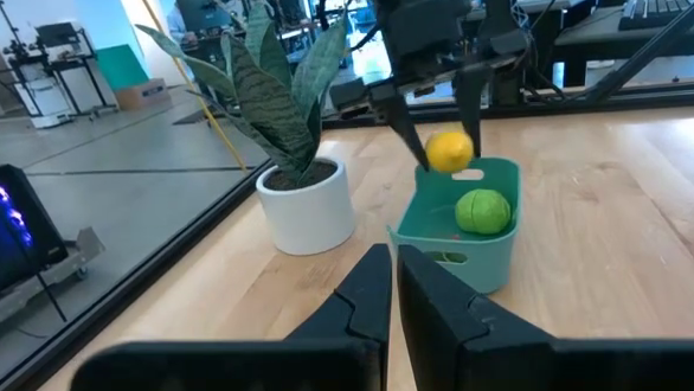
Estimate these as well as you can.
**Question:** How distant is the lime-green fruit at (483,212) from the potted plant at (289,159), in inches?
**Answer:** About 7.6 inches.

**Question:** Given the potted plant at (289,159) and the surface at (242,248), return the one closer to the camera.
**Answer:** The potted plant at (289,159).

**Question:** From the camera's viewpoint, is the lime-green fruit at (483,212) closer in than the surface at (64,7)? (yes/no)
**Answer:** Yes.

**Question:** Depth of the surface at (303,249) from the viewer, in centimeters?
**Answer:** About 39.9 centimeters.

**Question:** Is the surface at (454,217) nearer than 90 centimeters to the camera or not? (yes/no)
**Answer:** Yes.

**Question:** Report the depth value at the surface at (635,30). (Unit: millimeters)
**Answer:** About 829 millimeters.

